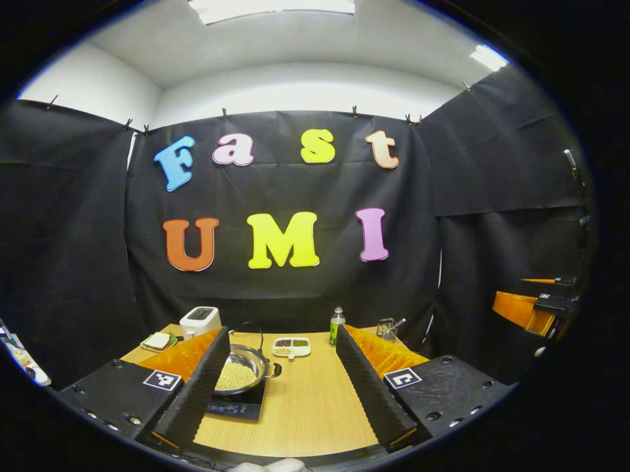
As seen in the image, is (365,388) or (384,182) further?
(384,182)

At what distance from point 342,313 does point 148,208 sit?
1178 mm

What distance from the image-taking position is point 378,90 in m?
1.006

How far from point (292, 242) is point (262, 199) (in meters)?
0.263

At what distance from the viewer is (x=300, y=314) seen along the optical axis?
944mm

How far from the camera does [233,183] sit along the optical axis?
0.901m

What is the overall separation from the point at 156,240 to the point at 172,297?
1.143 feet

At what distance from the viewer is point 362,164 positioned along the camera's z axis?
0.961 metres

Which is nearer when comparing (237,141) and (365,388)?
(365,388)

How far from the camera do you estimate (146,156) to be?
0.816 m

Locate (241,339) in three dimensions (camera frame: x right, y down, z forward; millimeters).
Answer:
(-291, 493, 738)

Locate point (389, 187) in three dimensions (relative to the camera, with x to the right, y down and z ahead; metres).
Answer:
(0.365, -0.261, 0.947)

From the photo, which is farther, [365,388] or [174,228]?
[174,228]

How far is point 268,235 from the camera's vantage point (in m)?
0.928

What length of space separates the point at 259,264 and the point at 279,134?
0.732 meters

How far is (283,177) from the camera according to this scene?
934 millimetres

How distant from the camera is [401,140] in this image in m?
0.954

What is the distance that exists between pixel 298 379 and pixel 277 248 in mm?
630

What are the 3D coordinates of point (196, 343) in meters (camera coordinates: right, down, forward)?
(-0.070, 0.076, 0.097)

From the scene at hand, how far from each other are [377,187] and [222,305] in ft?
3.253

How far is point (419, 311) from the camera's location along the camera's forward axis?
0.963 meters
